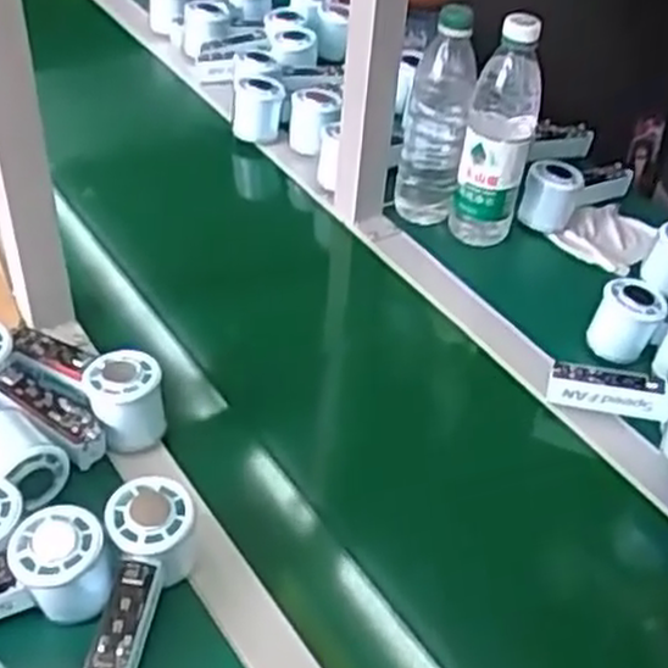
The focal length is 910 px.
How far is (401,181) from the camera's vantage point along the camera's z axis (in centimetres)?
97.8

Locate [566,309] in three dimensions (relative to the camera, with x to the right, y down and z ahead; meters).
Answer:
(0.251, -0.027, 0.988)

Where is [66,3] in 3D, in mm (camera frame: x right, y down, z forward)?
(-370, -457, 1308)

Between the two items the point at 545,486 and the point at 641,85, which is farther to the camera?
the point at 641,85

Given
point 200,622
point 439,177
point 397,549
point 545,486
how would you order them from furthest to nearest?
point 397,549, point 545,486, point 439,177, point 200,622

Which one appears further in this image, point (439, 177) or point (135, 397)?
point (439, 177)

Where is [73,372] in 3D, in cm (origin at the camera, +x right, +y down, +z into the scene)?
(-19.9, 3.0, 70.5)

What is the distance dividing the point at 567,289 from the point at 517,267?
63mm

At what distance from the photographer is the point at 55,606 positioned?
1.907 ft

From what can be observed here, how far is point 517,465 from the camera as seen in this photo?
1091 mm

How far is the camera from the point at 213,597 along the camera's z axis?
0.62 meters

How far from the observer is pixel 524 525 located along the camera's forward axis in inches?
44.27

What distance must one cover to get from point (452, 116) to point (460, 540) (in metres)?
0.58

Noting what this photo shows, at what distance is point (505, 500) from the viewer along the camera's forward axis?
1135 mm

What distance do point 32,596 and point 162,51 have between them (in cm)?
90.2

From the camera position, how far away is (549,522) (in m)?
1.09

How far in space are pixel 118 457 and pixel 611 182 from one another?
62.0 cm

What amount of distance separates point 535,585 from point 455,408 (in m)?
0.26

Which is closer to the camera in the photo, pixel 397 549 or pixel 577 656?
pixel 577 656

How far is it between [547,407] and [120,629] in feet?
1.31

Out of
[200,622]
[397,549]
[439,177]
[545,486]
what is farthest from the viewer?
[397,549]

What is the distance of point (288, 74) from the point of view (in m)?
1.12

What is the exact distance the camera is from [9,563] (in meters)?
0.56
